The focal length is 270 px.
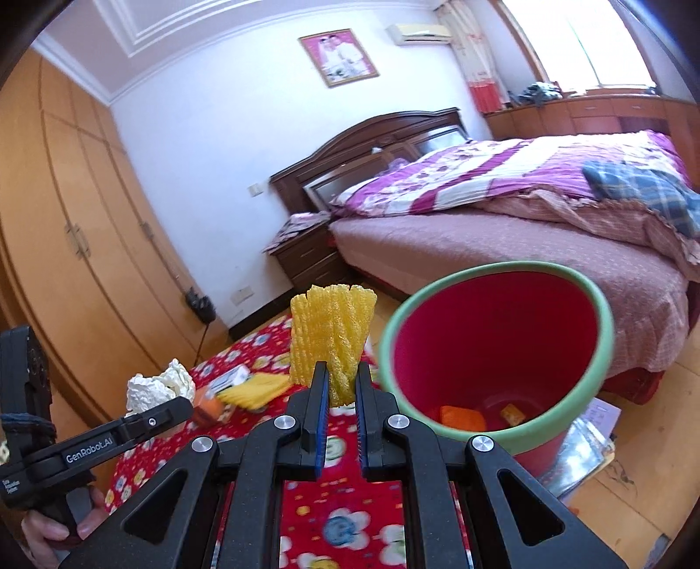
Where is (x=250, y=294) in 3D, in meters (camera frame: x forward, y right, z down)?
(2.075, -0.750, -0.037)

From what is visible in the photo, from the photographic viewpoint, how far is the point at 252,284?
6.763 feet

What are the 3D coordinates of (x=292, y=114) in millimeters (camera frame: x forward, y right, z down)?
(1794, -421, -1494)

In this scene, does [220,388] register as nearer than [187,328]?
Yes

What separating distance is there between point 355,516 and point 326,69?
8.876ft

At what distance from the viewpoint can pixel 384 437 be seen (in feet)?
0.250

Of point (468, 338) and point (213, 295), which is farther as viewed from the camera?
point (213, 295)

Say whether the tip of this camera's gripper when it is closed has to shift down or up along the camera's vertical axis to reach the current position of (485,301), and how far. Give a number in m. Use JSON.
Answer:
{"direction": "up", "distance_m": 0.034}

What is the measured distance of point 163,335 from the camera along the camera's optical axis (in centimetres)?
102.8

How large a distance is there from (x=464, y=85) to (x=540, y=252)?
3.097 meters

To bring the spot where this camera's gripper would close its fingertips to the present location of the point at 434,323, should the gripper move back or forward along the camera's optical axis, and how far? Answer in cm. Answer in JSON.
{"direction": "forward", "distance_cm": 21.2}

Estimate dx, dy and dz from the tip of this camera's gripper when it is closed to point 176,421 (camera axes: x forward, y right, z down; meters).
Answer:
(0.022, -0.120, 0.050)

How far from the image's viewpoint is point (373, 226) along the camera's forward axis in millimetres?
1311

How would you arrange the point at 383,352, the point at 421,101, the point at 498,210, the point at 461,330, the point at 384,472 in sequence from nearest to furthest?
the point at 384,472
the point at 383,352
the point at 461,330
the point at 498,210
the point at 421,101

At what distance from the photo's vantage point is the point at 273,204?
1958 millimetres

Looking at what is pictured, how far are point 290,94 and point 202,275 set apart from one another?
5.433 feet

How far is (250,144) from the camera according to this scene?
5.783 feet

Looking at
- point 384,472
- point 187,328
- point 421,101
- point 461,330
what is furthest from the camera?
point 421,101

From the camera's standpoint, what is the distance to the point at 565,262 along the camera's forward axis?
42.0 cm

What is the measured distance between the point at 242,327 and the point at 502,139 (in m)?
3.428

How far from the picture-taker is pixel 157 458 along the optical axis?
31.4 centimetres

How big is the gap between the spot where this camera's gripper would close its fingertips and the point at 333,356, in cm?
1.3

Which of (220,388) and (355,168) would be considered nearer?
(220,388)

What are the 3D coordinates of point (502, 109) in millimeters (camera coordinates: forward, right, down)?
(2109, 1814, -2171)

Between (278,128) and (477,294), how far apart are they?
2.111 m

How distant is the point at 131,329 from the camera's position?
2.586ft

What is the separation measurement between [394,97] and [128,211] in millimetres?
2401
